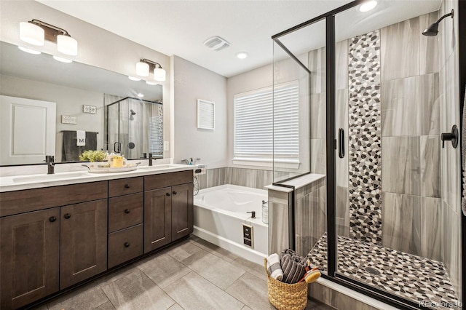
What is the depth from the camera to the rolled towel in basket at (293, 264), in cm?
145.1
